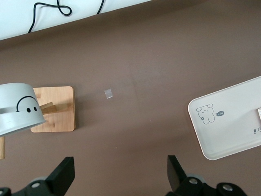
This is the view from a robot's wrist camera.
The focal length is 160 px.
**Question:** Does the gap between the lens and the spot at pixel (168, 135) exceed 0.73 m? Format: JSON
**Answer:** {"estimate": false}

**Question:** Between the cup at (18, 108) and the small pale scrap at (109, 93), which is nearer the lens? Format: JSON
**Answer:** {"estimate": "cup"}

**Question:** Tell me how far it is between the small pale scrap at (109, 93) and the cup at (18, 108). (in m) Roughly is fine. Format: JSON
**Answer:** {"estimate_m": 0.31}

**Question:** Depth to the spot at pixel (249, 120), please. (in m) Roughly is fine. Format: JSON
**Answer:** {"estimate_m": 0.54}

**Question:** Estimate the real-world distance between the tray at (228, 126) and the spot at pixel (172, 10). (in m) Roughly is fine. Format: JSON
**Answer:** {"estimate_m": 0.45}

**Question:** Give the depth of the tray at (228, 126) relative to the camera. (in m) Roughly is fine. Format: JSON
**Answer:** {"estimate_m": 0.54}

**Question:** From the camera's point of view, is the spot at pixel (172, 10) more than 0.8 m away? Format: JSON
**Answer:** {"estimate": false}

